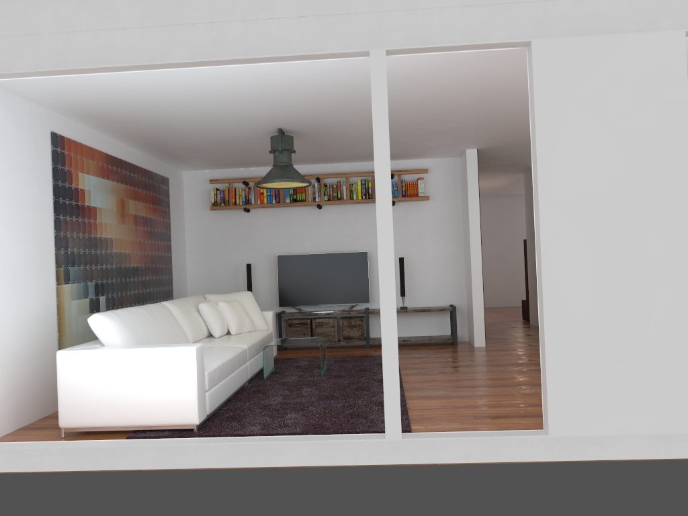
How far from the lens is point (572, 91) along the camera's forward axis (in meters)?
3.14

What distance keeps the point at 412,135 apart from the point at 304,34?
3.40m

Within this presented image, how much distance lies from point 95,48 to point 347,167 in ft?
16.5

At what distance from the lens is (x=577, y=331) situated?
313 centimetres

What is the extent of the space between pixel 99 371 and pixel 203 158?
3945 millimetres

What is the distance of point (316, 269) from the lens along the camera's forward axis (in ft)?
26.3

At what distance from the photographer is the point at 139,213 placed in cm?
673

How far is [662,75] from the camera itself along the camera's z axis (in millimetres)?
3117

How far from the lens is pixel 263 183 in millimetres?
5877

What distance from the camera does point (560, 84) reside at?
3149mm

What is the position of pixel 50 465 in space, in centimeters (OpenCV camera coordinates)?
(-168, 119, 340)

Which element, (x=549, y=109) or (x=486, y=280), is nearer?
(x=549, y=109)

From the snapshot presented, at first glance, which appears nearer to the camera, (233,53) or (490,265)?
(233,53)

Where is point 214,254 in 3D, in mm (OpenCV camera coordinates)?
(-1803, -52, 8306)

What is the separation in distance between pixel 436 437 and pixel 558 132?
174cm

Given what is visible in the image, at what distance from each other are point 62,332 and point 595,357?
4.14 metres

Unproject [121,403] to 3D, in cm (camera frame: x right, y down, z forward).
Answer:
(-150, 98, 403)

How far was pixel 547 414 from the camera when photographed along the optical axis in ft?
10.3

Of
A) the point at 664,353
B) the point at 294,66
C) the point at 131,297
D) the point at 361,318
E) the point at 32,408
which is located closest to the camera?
the point at 664,353

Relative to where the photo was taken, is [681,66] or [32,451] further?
[32,451]

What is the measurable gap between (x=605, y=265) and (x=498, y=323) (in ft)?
23.6

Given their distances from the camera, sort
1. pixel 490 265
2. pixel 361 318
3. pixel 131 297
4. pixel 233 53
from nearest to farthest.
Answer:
pixel 233 53 < pixel 131 297 < pixel 361 318 < pixel 490 265

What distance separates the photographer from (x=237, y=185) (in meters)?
8.30
